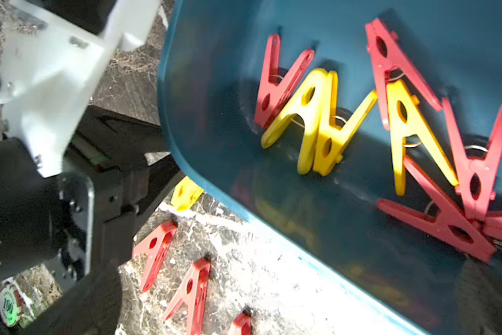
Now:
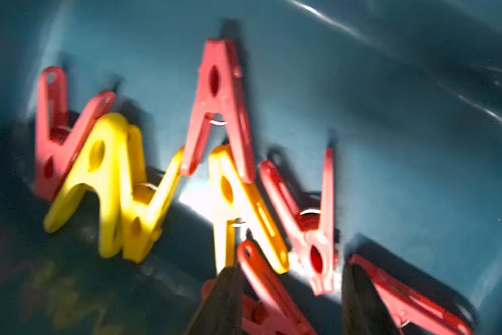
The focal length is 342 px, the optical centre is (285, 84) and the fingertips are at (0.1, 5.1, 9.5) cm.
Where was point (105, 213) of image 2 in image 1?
[308, 135]
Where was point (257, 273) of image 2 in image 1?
[432, 181]
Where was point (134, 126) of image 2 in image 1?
[334, 72]
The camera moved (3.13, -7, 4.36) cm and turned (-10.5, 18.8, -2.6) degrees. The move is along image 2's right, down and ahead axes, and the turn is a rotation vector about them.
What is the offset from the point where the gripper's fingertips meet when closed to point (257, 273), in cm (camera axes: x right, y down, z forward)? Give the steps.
In image 1: (432, 181)
Lens distortion: small
Corrected for the turn = (432, 181) rotated by (10.5, -18.8, 2.6) degrees = (306, 114)
Shift in y = 114 − 273 = -159 px
Pixels from centre = 114 − 84 = 30 px
Depth = (focal length × move down − pixels from centre × move ahead) / shift = (342 × (-7) − 30 × 4.36) / (-159) = (-2394 − 130.8) / (-159) = -2524.8 / (-159) = 15.9 cm
Right of the camera ≈ -1.3 cm
Down from the camera ≈ 8.2 cm
Offset = (right, down, depth) − fingertips = (-1.3, 8.2, 15.9) − (0.1, 5.1, 9.5) = (-1.4, 3.1, 6.4) cm
Is that point where the fingertips would close? no
